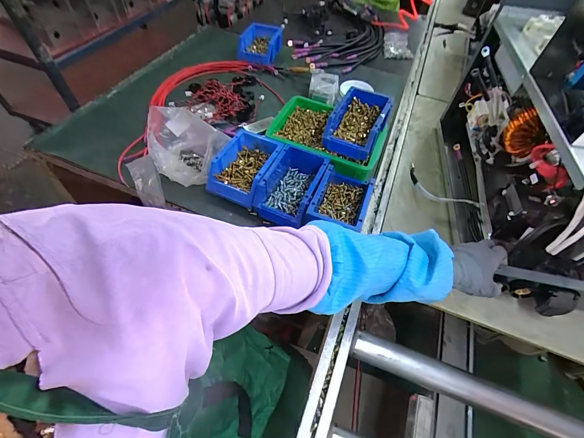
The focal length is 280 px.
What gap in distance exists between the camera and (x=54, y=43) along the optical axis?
1303 millimetres

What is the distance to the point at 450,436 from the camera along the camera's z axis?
1.956ft

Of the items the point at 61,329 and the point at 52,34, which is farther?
the point at 52,34

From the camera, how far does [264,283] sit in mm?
246

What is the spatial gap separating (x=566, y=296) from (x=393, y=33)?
1102 millimetres

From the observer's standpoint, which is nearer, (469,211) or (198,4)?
(469,211)

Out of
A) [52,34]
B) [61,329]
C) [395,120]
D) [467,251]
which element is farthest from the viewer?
[52,34]

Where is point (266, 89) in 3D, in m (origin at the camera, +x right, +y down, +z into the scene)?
(-0.079, -0.393, 0.860)

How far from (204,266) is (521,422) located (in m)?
0.563

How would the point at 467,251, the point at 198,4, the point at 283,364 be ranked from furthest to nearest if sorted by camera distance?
the point at 198,4
the point at 283,364
the point at 467,251

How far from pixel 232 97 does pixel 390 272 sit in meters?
0.615

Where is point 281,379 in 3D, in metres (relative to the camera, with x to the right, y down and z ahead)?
(-0.020, 0.312, 0.548)

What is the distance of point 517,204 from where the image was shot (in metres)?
0.541

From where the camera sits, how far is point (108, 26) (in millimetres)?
1393

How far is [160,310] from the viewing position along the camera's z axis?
0.166m

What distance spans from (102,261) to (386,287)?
0.317 metres

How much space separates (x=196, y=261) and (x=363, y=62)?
41.59 inches

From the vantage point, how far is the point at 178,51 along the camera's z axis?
91.8cm

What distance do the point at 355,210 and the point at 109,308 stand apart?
487 mm

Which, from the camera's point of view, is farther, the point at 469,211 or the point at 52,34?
the point at 52,34

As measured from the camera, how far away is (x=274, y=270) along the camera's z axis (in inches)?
10.04

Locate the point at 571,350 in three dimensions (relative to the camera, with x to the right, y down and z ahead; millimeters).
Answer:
(480, 226, 484)

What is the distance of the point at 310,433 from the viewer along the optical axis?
0.408 m
